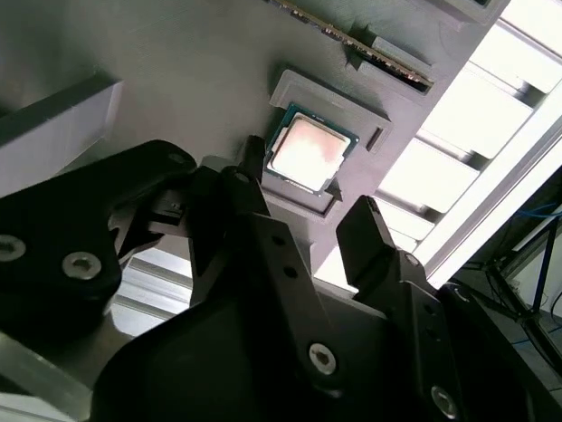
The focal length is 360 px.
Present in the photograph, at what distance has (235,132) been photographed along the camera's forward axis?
7.21 inches

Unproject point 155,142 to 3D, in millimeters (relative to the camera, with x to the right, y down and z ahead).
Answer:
(-39, -21, 109)

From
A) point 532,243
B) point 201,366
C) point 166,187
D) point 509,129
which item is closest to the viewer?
point 201,366

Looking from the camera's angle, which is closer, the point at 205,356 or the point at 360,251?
the point at 205,356

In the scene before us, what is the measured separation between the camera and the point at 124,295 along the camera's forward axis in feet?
0.851

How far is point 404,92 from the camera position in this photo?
0.149m

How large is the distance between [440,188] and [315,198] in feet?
0.246

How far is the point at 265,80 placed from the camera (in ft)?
0.554

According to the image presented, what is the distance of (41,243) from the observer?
0.215 ft

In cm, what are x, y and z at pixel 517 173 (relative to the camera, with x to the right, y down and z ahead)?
(13.3, -2.1, 20.0)

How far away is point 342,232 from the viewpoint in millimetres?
152

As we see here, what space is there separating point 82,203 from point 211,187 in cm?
4.0

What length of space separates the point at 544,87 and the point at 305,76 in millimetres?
119

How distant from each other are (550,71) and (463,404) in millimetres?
175

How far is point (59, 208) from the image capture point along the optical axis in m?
0.074

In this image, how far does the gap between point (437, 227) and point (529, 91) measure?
0.088 metres

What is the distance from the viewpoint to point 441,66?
0.537ft

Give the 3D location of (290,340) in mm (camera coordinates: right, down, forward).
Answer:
(2, 23, 64)

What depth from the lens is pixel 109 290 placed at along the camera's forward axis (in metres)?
0.065

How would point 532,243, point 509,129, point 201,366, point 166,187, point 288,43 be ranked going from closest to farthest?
1. point 201,366
2. point 166,187
3. point 288,43
4. point 509,129
5. point 532,243

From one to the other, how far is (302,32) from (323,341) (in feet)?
0.451

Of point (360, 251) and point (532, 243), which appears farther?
point (532, 243)

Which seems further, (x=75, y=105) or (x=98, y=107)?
(x=98, y=107)
